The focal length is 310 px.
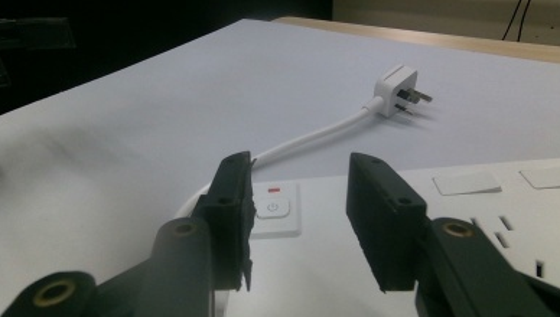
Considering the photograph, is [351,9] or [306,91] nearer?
[306,91]

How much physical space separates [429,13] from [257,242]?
1.54 m

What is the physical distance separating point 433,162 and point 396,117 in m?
0.06

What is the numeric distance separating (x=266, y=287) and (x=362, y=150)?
139 mm

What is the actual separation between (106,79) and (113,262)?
32.8cm

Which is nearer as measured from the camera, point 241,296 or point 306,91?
point 241,296

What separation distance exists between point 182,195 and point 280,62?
239mm

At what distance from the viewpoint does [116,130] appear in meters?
0.31

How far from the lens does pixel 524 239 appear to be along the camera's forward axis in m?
0.14

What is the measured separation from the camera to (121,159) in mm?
269

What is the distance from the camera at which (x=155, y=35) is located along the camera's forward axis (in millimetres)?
817

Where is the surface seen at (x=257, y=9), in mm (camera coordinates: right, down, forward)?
(-77, -515, 1075)

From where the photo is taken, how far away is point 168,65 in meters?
0.44

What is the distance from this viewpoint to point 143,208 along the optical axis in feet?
0.72

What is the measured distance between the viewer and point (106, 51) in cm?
73.4

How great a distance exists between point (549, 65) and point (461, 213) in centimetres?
25.4

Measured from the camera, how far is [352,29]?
21.19 inches

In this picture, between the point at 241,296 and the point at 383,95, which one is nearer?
the point at 241,296

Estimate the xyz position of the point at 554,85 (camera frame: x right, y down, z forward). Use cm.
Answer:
(23.7, -6.3, 27.5)

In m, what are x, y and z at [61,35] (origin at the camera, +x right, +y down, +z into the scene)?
(-0.179, -0.101, 0.251)

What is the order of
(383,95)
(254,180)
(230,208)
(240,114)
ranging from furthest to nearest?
(240,114)
(383,95)
(254,180)
(230,208)

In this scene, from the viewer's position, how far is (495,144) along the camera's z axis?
0.23 metres

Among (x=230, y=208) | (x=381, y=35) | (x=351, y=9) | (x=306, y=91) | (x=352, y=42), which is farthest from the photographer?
(x=351, y=9)
